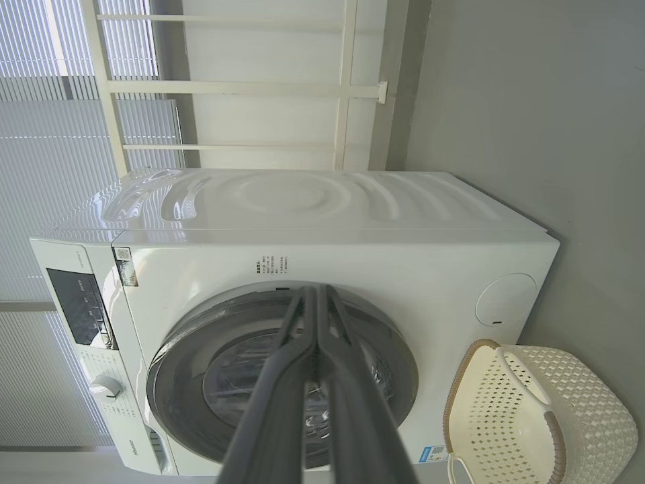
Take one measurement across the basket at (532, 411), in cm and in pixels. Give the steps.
True span ≈ 28.4 cm
Edge pixels: (445, 411), (628, 411)
Apparent span = 628 - 445 = 183 px
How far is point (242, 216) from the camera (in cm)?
52.4
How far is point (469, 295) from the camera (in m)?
0.52
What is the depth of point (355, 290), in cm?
49.5
